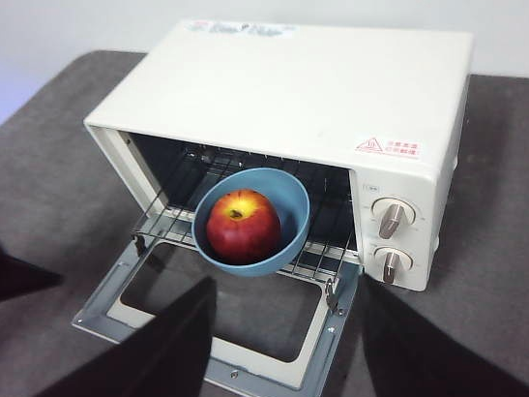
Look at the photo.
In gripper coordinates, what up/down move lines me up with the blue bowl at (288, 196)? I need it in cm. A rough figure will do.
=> Down: 10 centimeters.
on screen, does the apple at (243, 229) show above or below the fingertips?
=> Above.
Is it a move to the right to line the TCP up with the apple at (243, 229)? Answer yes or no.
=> No.
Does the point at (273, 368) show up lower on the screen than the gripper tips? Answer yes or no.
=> Yes.
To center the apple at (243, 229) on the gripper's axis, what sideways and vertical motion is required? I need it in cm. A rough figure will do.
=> Left: 4 centimeters, down: 11 centimeters.
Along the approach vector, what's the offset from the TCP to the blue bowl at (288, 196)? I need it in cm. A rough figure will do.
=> 30 centimeters.
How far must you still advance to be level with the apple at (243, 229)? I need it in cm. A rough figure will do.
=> 25 centimeters.
